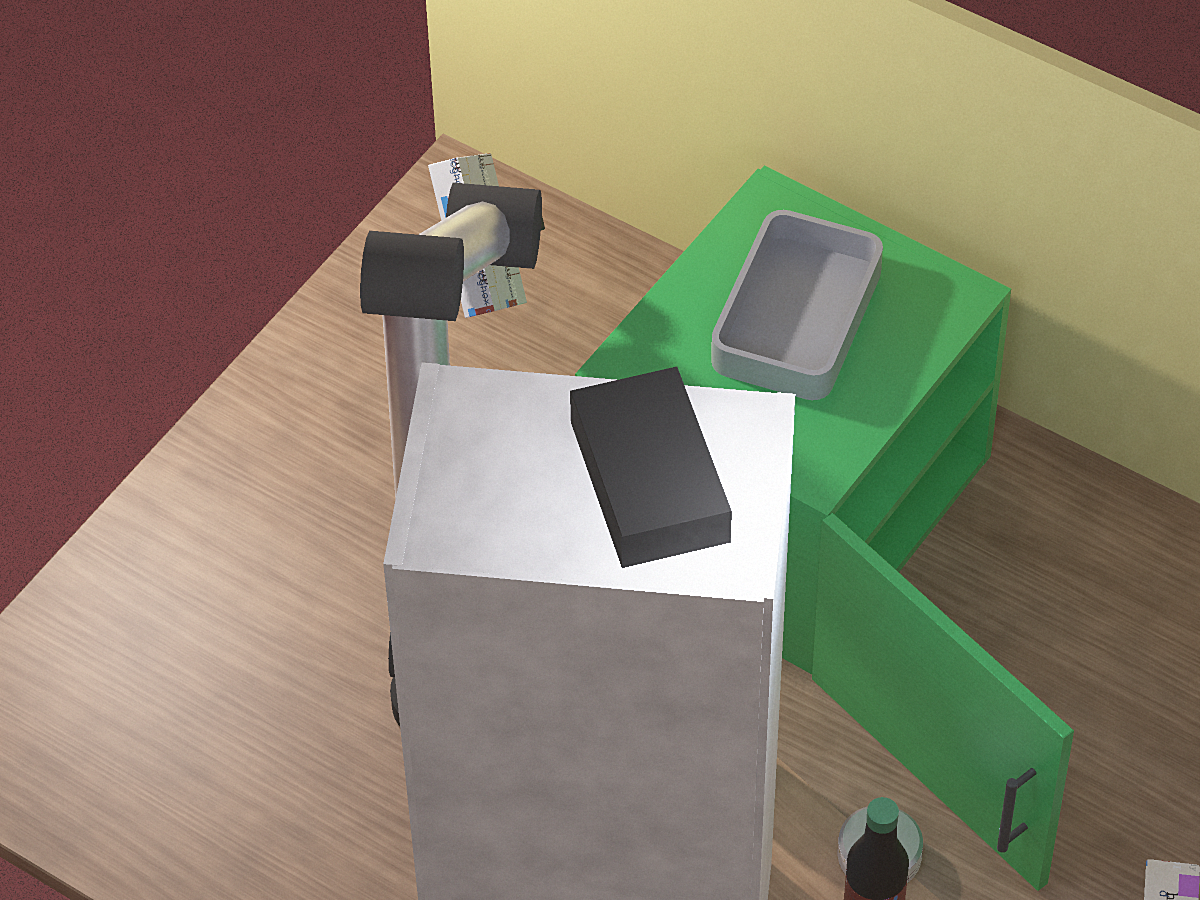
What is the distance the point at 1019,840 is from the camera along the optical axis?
11.642ft

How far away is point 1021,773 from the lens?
11.365 feet

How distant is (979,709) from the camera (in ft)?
11.36

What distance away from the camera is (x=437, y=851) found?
3241 millimetres

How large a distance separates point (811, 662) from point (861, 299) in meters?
0.39

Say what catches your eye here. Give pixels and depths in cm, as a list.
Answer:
- bottle [878, 857]: 340.6 cm
- tray [797, 304]: 367.6 cm

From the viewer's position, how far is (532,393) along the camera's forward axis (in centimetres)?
300.1

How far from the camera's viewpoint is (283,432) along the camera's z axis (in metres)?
3.95

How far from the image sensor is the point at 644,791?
3.12 meters

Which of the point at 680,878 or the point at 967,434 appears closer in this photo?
the point at 680,878

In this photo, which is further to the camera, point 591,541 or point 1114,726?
point 1114,726

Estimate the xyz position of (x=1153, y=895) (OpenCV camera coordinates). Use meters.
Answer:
(0.556, 0.448, 3.576)

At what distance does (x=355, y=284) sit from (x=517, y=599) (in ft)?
4.04

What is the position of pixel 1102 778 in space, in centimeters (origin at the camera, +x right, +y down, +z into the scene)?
(51.7, 33.8, 366.1)

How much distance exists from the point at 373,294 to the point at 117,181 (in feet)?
6.62

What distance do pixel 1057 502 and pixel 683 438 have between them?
105.7 cm

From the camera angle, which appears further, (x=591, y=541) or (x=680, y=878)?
(x=680, y=878)

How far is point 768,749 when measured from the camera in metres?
3.12
